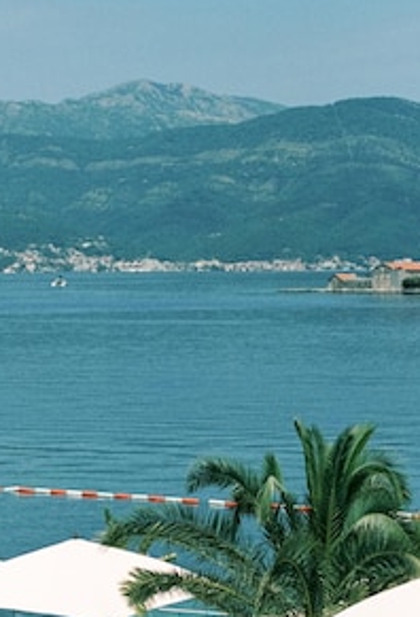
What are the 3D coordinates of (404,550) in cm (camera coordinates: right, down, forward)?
(186, 232, 1574)

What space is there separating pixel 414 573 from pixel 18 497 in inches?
1577

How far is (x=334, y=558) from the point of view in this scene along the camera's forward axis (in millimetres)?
15974

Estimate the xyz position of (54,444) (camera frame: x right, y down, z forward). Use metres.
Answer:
(-6.46, 5.64, 68.83)

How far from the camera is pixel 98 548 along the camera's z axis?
15959 mm

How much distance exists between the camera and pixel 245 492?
17.2 m

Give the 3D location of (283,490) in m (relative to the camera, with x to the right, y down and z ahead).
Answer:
(0.73, 1.83, 16.58)

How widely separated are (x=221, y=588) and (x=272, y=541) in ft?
2.76

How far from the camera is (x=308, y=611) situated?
52.3 feet

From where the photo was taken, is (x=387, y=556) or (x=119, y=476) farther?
(x=119, y=476)

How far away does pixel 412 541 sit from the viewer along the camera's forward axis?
16.2 meters

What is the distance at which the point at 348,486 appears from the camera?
16600 millimetres

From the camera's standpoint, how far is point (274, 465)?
17.0 m

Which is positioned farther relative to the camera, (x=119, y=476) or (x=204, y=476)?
(x=119, y=476)

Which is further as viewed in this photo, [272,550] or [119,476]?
[119,476]

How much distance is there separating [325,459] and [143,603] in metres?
2.67

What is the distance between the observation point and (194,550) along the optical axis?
16.4 m

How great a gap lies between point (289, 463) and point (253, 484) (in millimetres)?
46230

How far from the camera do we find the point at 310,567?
15901 millimetres

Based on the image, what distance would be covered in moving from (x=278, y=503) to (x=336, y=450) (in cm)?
93

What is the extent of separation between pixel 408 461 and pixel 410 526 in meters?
48.4
